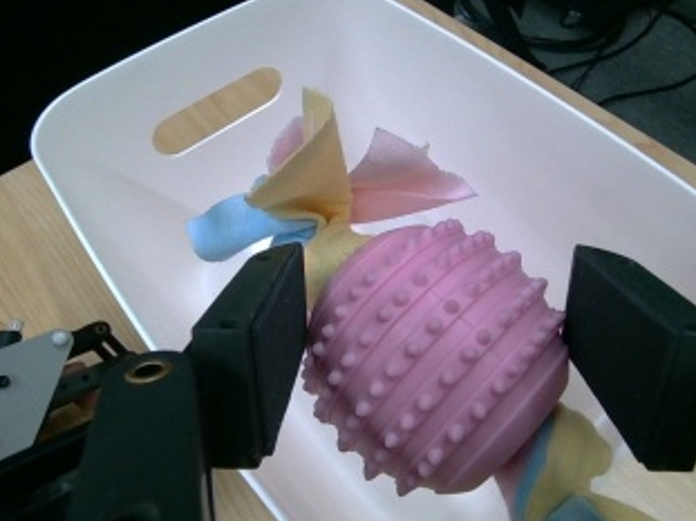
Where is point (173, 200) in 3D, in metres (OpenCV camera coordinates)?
(-0.106, -0.037, 0.310)

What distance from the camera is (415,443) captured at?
0.079 metres

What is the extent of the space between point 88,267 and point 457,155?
0.272m

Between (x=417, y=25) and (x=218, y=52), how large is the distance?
0.107m

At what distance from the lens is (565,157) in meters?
0.213

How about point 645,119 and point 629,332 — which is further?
point 645,119

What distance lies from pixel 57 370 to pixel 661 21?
1.848 m

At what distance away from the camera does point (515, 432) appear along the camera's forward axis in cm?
7.7

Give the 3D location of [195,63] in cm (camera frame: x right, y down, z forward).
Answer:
(-7.9, -10.4, 26.5)

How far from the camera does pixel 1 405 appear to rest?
18.5cm

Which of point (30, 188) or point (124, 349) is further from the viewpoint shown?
point (30, 188)

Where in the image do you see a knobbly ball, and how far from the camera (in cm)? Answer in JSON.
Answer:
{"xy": [439, 358], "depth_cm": 7.8}

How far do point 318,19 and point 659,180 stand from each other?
8.02 inches

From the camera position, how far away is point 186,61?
26.2cm

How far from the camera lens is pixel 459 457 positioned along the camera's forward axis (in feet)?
0.255

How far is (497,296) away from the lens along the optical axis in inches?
3.29

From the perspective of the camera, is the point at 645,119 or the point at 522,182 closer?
the point at 522,182

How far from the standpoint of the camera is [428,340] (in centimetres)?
7.8
